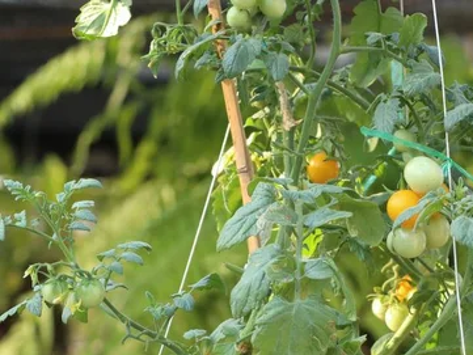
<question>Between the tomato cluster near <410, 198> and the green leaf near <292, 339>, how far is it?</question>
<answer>It's about 14.8 cm.</answer>
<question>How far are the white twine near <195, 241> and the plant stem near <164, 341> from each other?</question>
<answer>Roughly 11.4 cm in a straight line.</answer>
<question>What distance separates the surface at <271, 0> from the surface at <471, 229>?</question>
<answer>I get 23.8 cm.</answer>
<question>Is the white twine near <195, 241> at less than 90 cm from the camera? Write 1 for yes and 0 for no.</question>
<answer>0</answer>
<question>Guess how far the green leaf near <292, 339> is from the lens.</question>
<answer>The camera is 103.8 cm from the green leaf near <292, 339>.</answer>
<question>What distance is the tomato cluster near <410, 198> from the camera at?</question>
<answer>About 111.8 cm.</answer>
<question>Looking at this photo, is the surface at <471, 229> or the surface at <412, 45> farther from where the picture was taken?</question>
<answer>The farther one is the surface at <412, 45>.</answer>
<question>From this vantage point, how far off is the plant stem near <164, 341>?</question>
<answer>It's 111.3 cm away.</answer>
